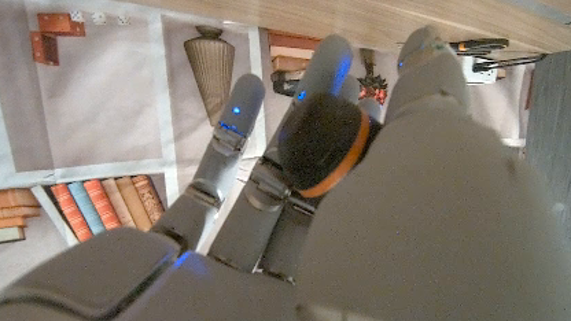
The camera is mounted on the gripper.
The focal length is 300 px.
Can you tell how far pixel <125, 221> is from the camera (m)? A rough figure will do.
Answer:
0.45 metres
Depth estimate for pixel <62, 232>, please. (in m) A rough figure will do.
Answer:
0.42 metres
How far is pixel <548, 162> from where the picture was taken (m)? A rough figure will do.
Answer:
1.53 metres
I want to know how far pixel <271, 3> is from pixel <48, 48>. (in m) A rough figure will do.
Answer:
0.28 metres
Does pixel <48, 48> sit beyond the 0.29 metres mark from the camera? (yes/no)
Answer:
yes
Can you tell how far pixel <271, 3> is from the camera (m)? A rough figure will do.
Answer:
0.44 metres
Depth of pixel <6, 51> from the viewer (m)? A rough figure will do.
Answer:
0.38 metres
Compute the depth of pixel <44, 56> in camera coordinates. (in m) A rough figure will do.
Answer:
0.40 metres
